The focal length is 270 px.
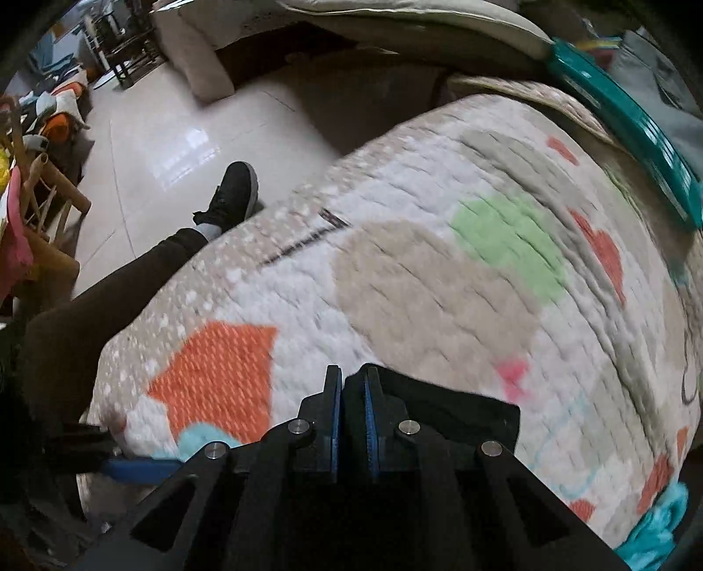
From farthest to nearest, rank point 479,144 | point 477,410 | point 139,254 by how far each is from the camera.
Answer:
point 139,254 → point 479,144 → point 477,410

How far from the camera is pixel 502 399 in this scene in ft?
0.44

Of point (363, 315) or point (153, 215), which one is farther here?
point (153, 215)

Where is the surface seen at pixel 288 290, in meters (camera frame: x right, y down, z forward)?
(-0.034, -0.007, 0.155)

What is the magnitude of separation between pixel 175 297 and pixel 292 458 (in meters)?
0.17

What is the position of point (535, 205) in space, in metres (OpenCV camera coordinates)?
(0.148, -0.076, 0.165)

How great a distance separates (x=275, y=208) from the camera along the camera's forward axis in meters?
0.20

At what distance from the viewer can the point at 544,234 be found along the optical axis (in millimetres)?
160

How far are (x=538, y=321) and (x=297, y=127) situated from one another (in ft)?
2.47

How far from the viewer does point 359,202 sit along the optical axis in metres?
0.17

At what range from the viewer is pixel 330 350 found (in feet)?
0.47

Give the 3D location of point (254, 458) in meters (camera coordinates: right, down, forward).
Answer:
(-0.027, 0.045, 0.065)

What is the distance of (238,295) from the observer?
0.521ft

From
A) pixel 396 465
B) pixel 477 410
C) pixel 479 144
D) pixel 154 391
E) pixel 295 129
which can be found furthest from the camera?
pixel 295 129

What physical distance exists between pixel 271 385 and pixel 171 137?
94.4 cm

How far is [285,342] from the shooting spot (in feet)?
0.47

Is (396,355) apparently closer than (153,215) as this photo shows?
Yes

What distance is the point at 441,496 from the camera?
4.7 centimetres

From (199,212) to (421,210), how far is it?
424mm

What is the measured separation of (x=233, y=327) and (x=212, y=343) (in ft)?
0.06

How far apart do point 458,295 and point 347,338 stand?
0.07m

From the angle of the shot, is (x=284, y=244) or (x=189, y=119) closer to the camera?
(x=284, y=244)

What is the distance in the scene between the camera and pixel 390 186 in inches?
6.88
